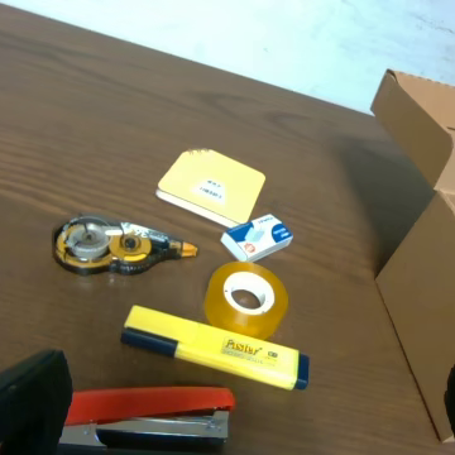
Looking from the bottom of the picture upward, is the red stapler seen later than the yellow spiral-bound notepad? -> No.
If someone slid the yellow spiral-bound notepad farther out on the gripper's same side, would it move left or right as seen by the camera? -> Left.
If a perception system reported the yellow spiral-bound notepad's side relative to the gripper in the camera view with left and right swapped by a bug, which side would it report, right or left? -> Right.
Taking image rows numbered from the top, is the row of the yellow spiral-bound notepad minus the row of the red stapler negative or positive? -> Negative.
